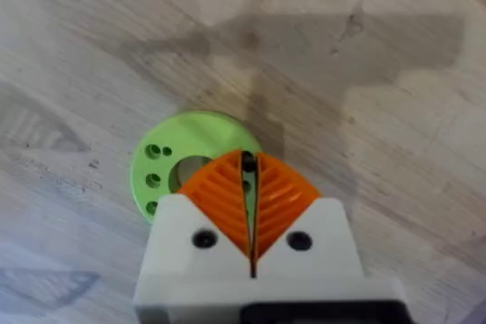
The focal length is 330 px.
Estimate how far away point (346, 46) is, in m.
0.201
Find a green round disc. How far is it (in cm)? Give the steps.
Pixel: (204, 134)
Edge pixels: (131, 188), (235, 120)
Apparent span = √((235 - 131)² + (188 - 120)²) = 124 px
Real span ≈ 8.0 cm
Distance from the camera = focal length × real span / apparent span = 330 × 8.0 / 124 = 21.3 cm
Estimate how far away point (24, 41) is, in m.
0.204
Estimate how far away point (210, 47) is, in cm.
20.2
